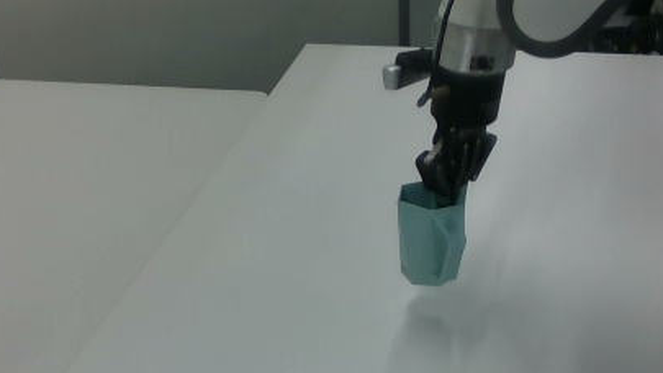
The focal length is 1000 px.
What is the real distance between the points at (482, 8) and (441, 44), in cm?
6.0
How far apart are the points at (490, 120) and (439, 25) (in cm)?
11.7
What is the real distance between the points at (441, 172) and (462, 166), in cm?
3.4
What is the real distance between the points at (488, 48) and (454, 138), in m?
0.109
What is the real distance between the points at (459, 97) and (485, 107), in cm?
3.1
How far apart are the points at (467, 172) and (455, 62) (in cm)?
14.7
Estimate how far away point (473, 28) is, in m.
1.025
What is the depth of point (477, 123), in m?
1.084
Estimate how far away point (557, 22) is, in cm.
90.1
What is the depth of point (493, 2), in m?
1.010
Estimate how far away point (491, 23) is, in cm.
102.0
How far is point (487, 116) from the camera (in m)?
1.084
